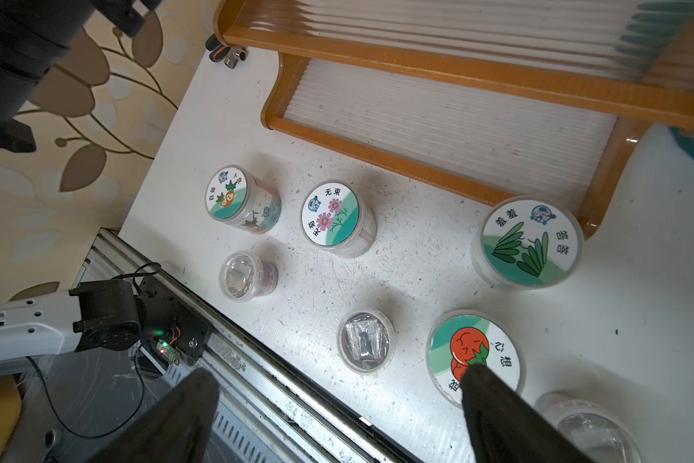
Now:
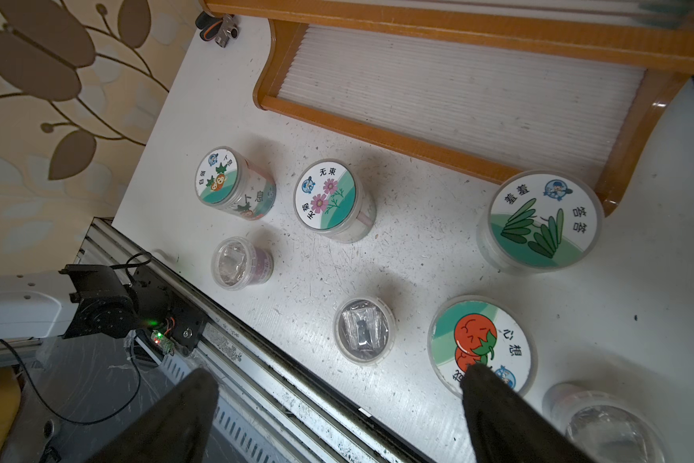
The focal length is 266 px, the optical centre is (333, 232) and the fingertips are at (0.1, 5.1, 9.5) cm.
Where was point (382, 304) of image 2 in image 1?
[383, 317]
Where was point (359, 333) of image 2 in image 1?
[361, 345]
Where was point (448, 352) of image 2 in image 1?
[444, 363]
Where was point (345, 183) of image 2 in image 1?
[349, 203]
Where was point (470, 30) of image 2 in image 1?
[463, 74]
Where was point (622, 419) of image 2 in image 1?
[603, 426]
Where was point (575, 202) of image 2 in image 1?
[559, 226]
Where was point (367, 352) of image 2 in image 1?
[369, 363]
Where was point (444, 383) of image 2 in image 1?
[441, 392]
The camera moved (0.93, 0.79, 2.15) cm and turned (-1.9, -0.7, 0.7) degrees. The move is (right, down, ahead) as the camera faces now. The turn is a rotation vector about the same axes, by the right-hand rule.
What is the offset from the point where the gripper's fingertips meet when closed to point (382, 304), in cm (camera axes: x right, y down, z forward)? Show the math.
Match in image 1: (383, 317)
Lens distortion: small
With the camera's turn undone = (383, 317) rotated by (1.9, 0.7, -0.7) degrees = (387, 307)
Shift in x = 387 - 382 = 5 px, too small to triangulate
Depth by eye ≈ 28.7 cm
Right of the camera ≈ 5.3 cm
Down from the camera ≈ 7.2 cm
From the fingertips = (right, down, depth) - fingertips = (5.3, 7.2, 28.7) - (0.1, 5.1, 9.5) = (5.2, 2.1, 19.2) cm
Is that point where the fingertips would close? no
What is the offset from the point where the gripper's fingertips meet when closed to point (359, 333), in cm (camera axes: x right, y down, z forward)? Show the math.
Match in image 1: (361, 345)
Lens distortion: small
With the camera's turn undone = (361, 345) rotated by (1.9, 0.7, -0.7) degrees = (365, 335)
Shift in x = 365 - 359 = 6 px, too small to triangulate
Depth by eye ≈ 29.0 cm
Right of the camera ≈ 2.8 cm
Down from the camera ≈ 10.3 cm
From the fingertips = (right, down, depth) - fingertips = (2.8, 10.3, 29.0) - (0.1, 5.1, 9.5) = (2.7, 5.2, 19.5) cm
Is that point where the fingertips would close? no
